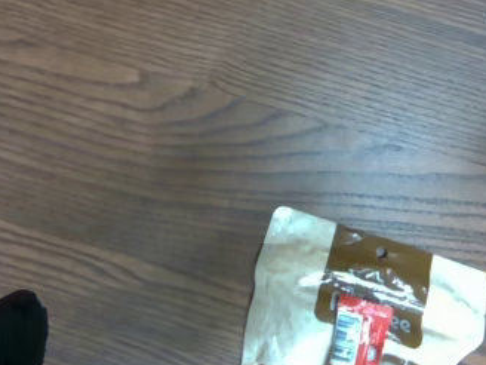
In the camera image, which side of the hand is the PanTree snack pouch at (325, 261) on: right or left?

right

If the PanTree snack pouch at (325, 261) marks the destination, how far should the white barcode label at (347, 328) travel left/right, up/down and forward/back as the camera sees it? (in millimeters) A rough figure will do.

left by 13, up by 38 and forward by 20

